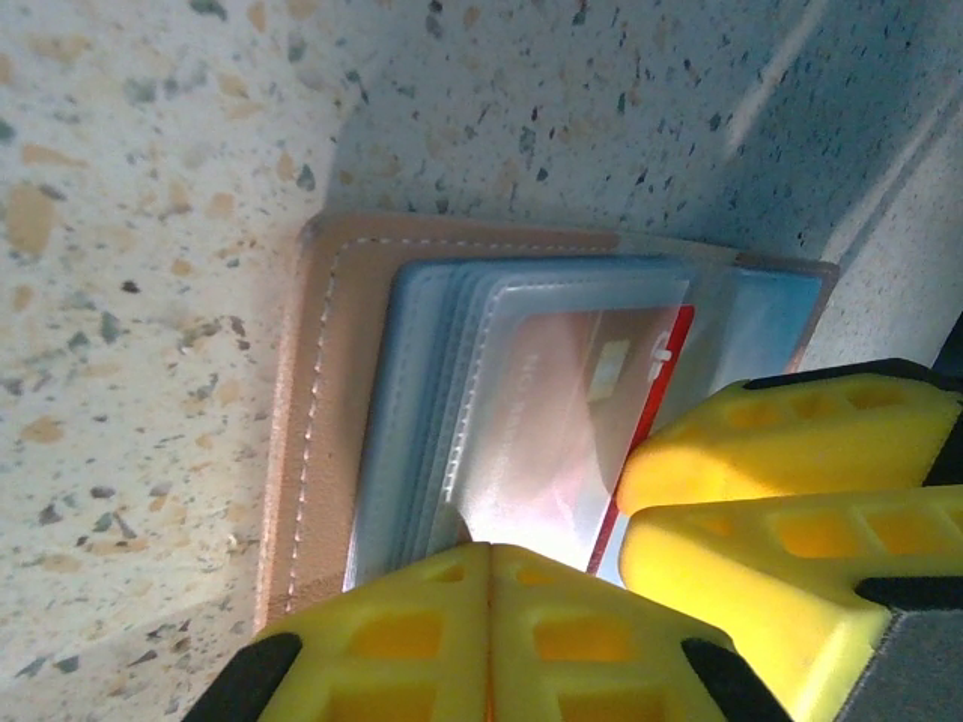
Query: how much the gripper must go left-right, up-down and front-back for touching the card holder located at (301, 436)?
Result: left 2.4 cm; up 3.1 cm; back 0.7 cm
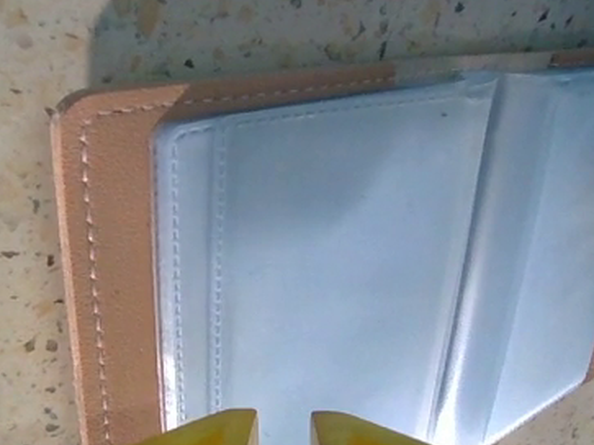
Query: how much the gripper must go left-right, up-down and front-back for touching the card holder located at (341, 246)?
Result: right 1.0 cm; up 1.8 cm; forward 2.7 cm
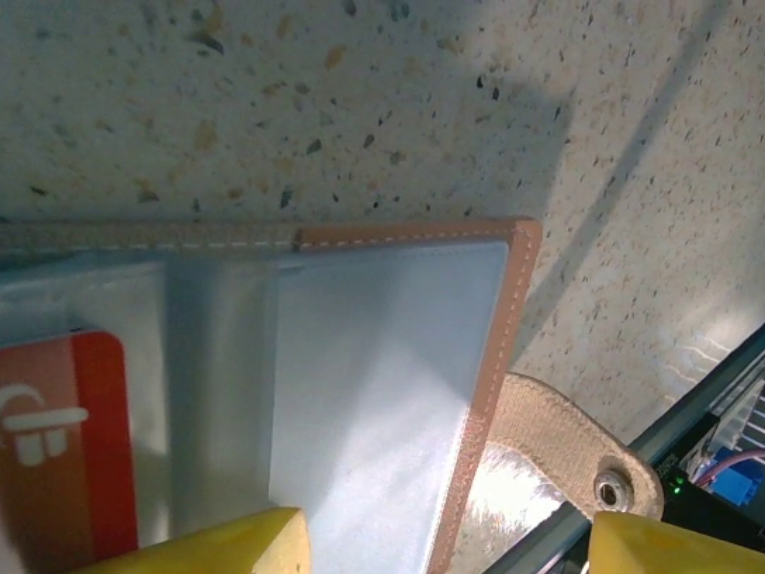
Query: how much the gripper must go left-right, up-down and front-back for touching the open card holder located at (370, 381)?
Result: left 1.4 cm; up 2.0 cm; forward 1.9 cm
